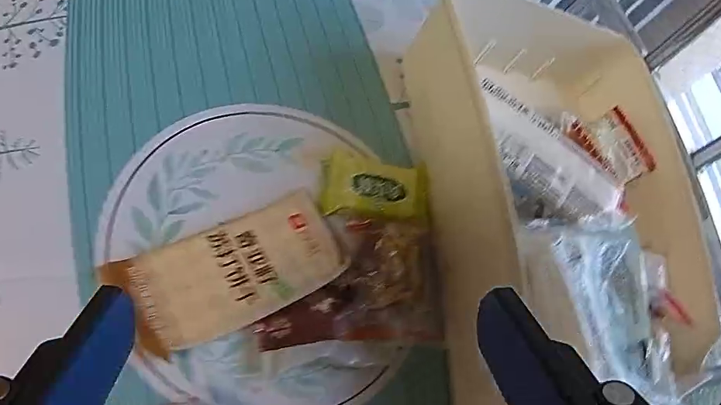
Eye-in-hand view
1. If the beige cracker packet @ (202, 288) were slid straight toward the green packet @ (366, 187), would it move right or left across the image?
right
2. If a robot asked for the leftmost of the green packet @ (366, 187) and the beige cracker packet @ (202, 288) picked the green packet @ (366, 187), did it make a mistake?
yes
3. Would the beige cracker packet @ (202, 288) have a bigger row number than the green packet @ (366, 187) in an image array where row 0 is the top?
yes
